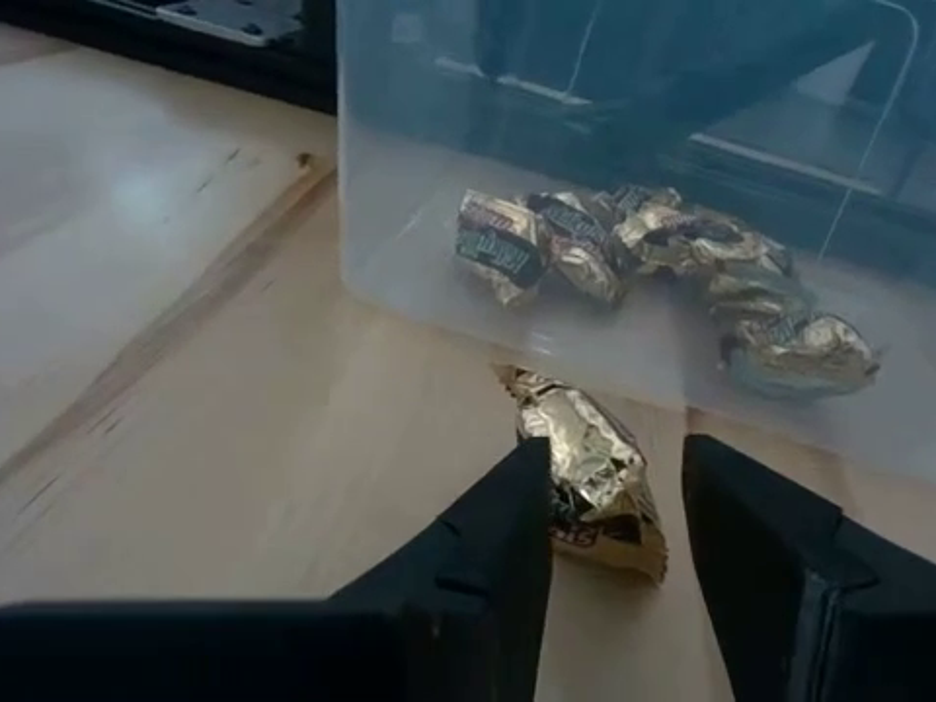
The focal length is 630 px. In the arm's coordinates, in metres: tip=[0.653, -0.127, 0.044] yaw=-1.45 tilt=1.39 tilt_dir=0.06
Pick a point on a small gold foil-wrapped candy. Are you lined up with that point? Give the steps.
Small gold foil-wrapped candy: at (502, 246)
Where the gripper would land if lowered straight down: (579, 537)
Error right in the picture ≈ -0.025 m
Error up in the picture ≈ 0.098 m
Picture right, in the arm's axes = (cos(yaw), sin(yaw)) = (cos(-1.45), sin(-1.45)) = (0.121, -0.993)
Picture up, in the arm's axes = (-sin(yaw), cos(yaw)) = (0.993, 0.121)
Move = error right * picture right + error up * picture up = -0.025 * (0.121, -0.993) + 0.098 * (0.993, 0.121) = (0.094, 0.037) m
Goal = tip + move = (0.653, -0.127) + (0.094, 0.037) = (0.747, -0.090) m
Length of the move = sqrt(0.094^2 + 0.037^2) = 0.101 m
Lined up (within 0.02 m)? 0.101 >= 0.02, so no
